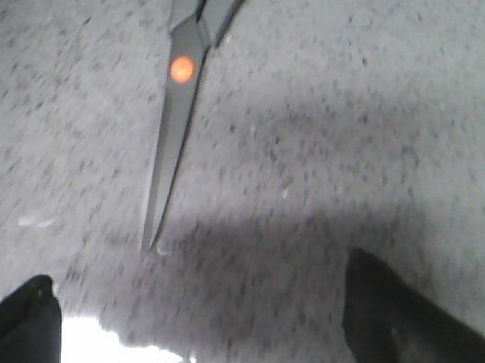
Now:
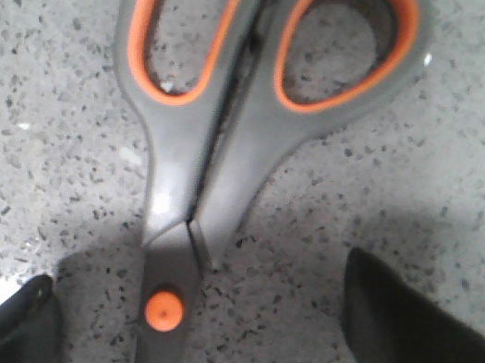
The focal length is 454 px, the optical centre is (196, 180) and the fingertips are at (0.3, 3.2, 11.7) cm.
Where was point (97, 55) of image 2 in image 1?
out of view
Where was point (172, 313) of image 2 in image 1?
[187, 68]
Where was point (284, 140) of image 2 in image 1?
out of view
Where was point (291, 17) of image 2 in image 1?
out of view
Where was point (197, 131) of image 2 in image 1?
out of view
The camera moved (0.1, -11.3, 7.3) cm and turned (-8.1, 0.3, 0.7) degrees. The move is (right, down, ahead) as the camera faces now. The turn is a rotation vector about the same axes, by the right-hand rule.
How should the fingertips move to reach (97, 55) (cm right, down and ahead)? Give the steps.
In image 1: out of view, so can't triangulate
Depth by eye: about 12.9 cm
Right of the camera = (x - centre x) * depth / focal length = (97 - 196) * 12.9 / 454 = -2.8 cm
Down from the camera = (y - centre y) * depth / focal length = (55 - 180) * 12.9 / 454 = -3.6 cm
From the fingertips = (right, down, depth) - fingertips = (-2.8, -3.6, 12.9) - (0.3, 3.2, 11.7) = (-3.1, -6.8, 1.2) cm
Is that point where the fingertips would close? no
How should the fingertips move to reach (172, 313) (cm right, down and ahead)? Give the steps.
In image 1: (187, 68)
Lens distortion: small
Corrected for the turn = (187, 68) rotated by (8.1, -0.3, -0.7) degrees = (182, -3)
Shift in y = -3 - 313 = -316 px
Pixels from centre = -3 - 180 = -183 px
Depth = (focal length * move down - pixels from centre * move ahead) / shift = (454 * (-11.3) - (-183) * 7.3) / (-316) = (-5130.2 - (-1335.9)) / (-316) = -3794.3 / (-316) = 12.0 cm
Right of the camera = (x - centre x) * depth / focal length = (172 - 196) * 12.0 / 454 = -0.6 cm
Down from the camera = (y - centre y) * depth / focal length = (313 - 180) * 12.0 / 454 = 3.5 cm
From the fingertips = (right, down, depth) - fingertips = (-0.6, 3.5, 12.0) - (0.3, 3.2, 11.7) = (-0.9, 0.3, 0.3) cm
Is that point where the fingertips would close? yes
